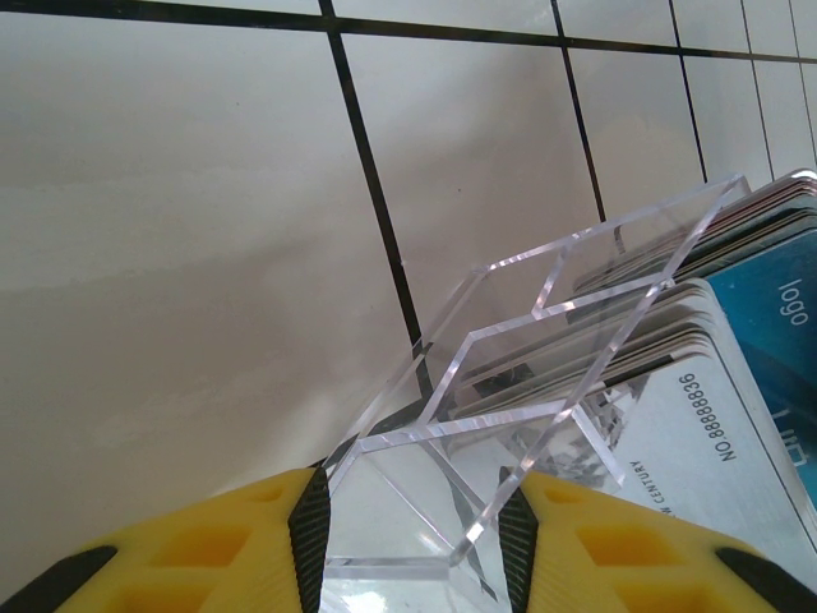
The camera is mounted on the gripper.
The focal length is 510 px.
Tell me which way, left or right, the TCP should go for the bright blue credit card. Right
